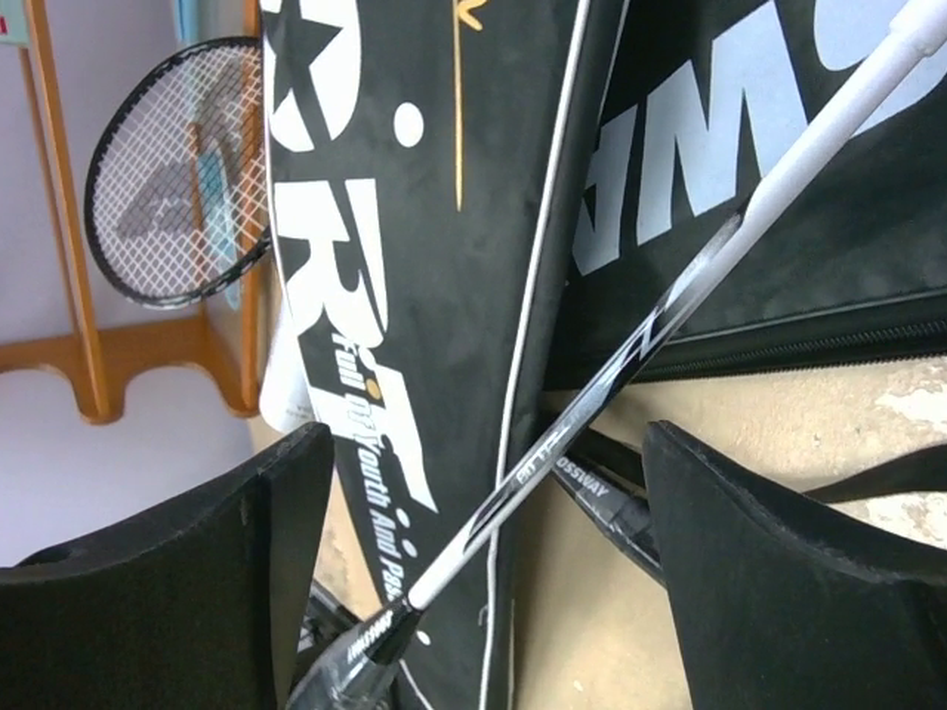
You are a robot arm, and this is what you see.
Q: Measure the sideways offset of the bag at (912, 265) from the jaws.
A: Right 0.117 meters.
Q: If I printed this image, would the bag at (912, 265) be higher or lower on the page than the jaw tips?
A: Higher.
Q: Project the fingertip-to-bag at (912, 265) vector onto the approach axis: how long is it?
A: 0.050 meters.
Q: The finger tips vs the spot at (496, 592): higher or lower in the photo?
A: Higher.
